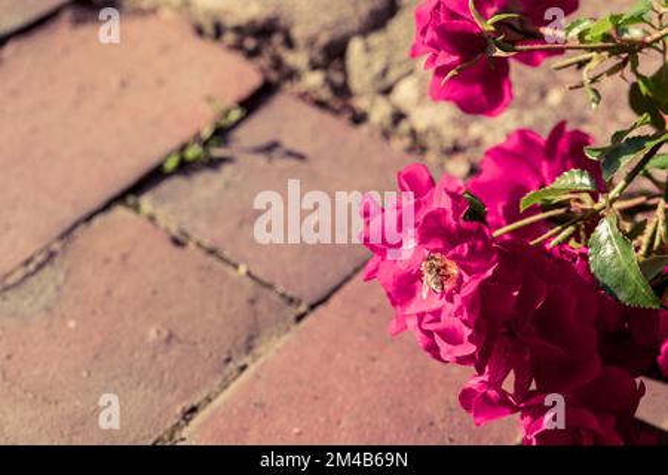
Find the depth of the green leaf at (619, 266). Give it in centimetres. Tell me briefly.
Estimated at 46.5 centimeters.
From the camera, how far is the spot at (521, 24), in centimetres? Tell me briefly.
I'd say 50.5 centimeters.
Check: the bee nearer than 20 centimeters to camera? Answer yes or no.
No.
Measure the straight-line distance from the green leaf at (619, 266) to the rose blossom at (432, 264). Give it in centimetres. Tell me briefly.
Around 5.1 centimeters, point to point.
How far is the rose blossom at (432, 264) from where the picture was taken, in centimetres? Tell me briefly.
Looks like 47.2 centimeters.
How far back from the lens is the spot at (224, 343), in centimetres? Tell me briefly.
The depth is 64.7 centimeters.
What distance is there between the spot at (521, 24) and the bee at (437, 273), in centimetres? Tell me briefly.
Around 8.6 centimeters.
